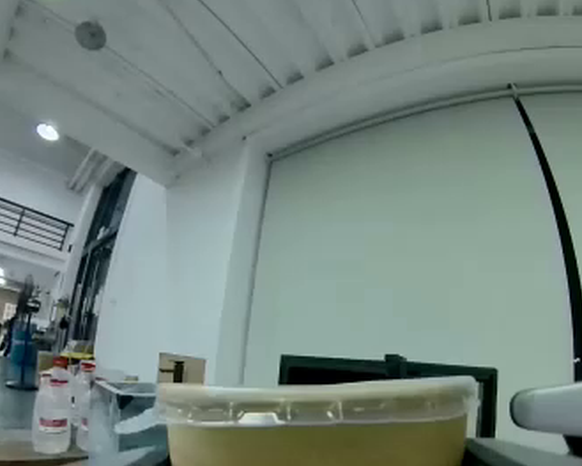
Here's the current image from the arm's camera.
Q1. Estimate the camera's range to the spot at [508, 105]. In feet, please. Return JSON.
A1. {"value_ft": 4.2}

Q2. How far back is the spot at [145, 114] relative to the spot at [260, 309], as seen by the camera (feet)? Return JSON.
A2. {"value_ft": 2.0}

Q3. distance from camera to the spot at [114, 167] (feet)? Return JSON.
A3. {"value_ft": 16.4}

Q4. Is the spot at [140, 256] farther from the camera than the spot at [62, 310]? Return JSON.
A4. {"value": false}

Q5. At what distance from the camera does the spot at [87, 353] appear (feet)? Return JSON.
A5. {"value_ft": 8.3}

